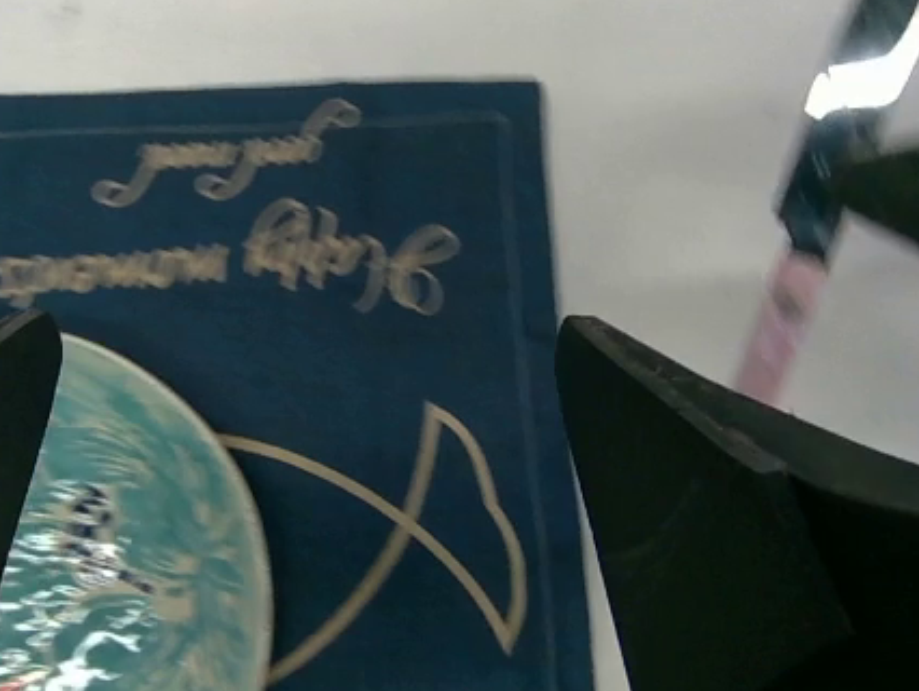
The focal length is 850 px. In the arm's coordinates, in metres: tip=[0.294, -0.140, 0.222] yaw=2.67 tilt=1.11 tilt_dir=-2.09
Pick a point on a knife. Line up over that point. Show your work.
Knife: pixel (853, 96)
Where the gripper would land: (271, 383)
Gap right in the picture ≈ 0.147 m
Gap up in the picture ≈ 0.070 m
Picture right, in the arm's axes = (cos(yaw), sin(yaw)) = (cos(2.67), sin(2.67)) = (-0.891, 0.454)
Picture up, in the arm's axes = (-sin(yaw), cos(yaw)) = (-0.454, -0.891)
Move = gap right × picture right + gap up × picture up = 0.147 × (-0.891, 0.454) + 0.070 × (-0.454, -0.891) = (-0.163, 0.004) m
Target = tip + move = (0.294, -0.140) + (-0.163, 0.004) = (0.131, -0.136) m
Distance to move = √((-0.163)² + 0.004²) = 0.163 m
Lined up before moving (within 0.02 m)? 0.163 ≥ 0.02, so no
